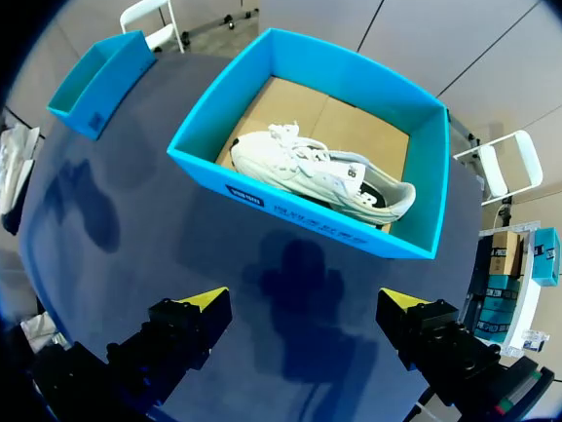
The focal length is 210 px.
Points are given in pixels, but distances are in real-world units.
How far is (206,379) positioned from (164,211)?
345mm

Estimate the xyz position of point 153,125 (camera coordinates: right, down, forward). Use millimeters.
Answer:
(-302, -198, 380)

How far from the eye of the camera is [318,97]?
1.298 feet

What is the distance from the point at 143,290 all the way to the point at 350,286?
40.1 cm

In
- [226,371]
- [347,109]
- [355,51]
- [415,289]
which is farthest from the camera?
[355,51]

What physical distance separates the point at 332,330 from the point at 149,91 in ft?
2.333

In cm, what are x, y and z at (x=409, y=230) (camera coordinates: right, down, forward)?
(21.2, 3.2, 29.1)

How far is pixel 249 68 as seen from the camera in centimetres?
29.9

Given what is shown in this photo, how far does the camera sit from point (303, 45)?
29.0 centimetres

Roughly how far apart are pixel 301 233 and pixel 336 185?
0.125 meters

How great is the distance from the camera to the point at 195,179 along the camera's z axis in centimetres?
32.4

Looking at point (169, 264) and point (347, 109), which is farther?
point (347, 109)

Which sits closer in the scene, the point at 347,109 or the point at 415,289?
the point at 415,289

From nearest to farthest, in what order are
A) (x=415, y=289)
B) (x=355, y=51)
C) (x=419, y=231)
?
(x=419, y=231)
(x=415, y=289)
(x=355, y=51)

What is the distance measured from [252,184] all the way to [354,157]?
0.488 feet

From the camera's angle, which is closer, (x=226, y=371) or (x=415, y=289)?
(x=226, y=371)

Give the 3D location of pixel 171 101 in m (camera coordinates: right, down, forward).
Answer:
(-0.269, -0.260, 0.393)

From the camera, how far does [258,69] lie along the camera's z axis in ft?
1.087

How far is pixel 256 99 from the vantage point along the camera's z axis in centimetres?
38.8

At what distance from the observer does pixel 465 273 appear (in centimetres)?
34.5

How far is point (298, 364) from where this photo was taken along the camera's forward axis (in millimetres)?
305

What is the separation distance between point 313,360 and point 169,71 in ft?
2.530

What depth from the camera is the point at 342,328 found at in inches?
12.63
